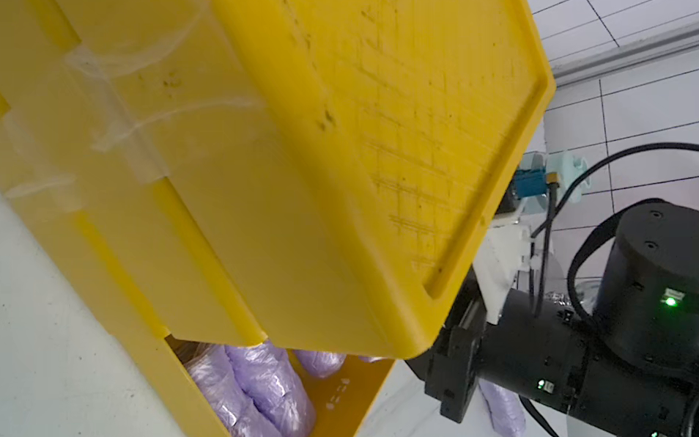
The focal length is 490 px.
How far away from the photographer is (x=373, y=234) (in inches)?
5.31

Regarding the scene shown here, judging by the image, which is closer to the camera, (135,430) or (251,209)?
(251,209)

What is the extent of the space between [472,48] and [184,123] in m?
0.129

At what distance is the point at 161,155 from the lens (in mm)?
146

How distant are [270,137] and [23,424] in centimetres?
23.5

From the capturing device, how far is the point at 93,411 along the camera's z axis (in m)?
0.283

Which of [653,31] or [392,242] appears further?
[653,31]

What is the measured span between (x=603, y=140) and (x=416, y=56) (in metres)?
0.780

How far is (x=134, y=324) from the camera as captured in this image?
25.3 centimetres

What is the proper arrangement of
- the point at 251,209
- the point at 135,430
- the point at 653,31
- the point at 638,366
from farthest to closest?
the point at 653,31
the point at 135,430
the point at 638,366
the point at 251,209

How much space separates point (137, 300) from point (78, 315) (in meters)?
0.070

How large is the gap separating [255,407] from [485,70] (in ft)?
0.824

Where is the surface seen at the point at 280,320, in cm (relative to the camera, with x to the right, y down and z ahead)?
(-2.3, 3.1, 16.8)

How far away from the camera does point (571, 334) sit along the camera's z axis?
11.40 inches

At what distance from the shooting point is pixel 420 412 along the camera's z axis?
0.517m

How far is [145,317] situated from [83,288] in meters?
0.051

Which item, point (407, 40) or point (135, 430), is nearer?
point (407, 40)

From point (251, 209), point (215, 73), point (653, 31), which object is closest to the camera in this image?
point (215, 73)

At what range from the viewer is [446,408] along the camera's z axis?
1.013 ft

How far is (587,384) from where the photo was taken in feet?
0.919

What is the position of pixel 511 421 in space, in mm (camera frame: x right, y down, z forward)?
(188, 220, 596)

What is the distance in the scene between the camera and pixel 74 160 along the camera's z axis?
177 mm

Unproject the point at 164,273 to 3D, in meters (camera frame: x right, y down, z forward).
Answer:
(-0.072, 0.020, 0.193)
